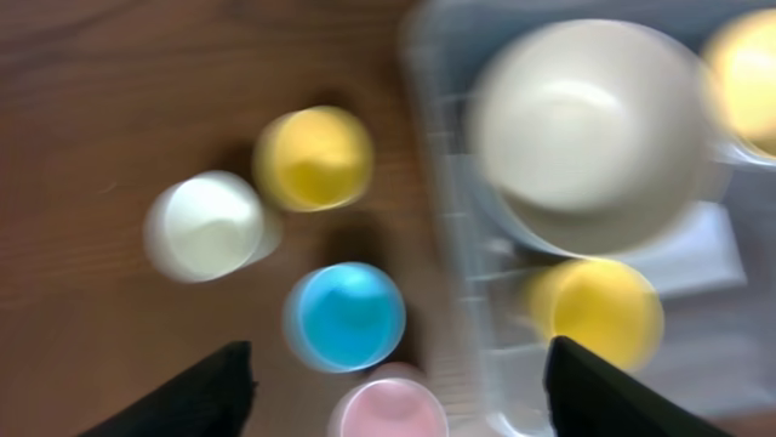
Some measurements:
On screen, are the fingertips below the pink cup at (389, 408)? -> No.
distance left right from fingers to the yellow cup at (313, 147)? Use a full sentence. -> Relative to the jaws, the side-to-side position of the yellow cup at (313, 147) is 6.6 cm left.
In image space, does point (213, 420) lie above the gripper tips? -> No.
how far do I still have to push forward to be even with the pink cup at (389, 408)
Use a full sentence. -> The pink cup at (389, 408) lies ahead of the gripper tips, along the gripper axis, by 13.3 cm.
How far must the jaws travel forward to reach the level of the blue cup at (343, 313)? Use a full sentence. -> In the pointing direction, the distance still to close between the jaws and the blue cup at (343, 313) is 20.4 cm.
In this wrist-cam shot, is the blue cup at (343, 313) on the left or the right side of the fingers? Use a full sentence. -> For alignment with the blue cup at (343, 313), the direction of travel is left.
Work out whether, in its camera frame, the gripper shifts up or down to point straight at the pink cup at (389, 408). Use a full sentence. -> In this camera frame, the fingers aim at the pink cup at (389, 408) once they move down.
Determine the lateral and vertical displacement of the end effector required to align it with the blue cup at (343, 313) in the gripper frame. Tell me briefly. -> Go 4.1 cm left and 15.5 cm down.
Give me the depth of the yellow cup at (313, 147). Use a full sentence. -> The z-distance from the camera to the yellow cup at (313, 147) is 33.6 cm.
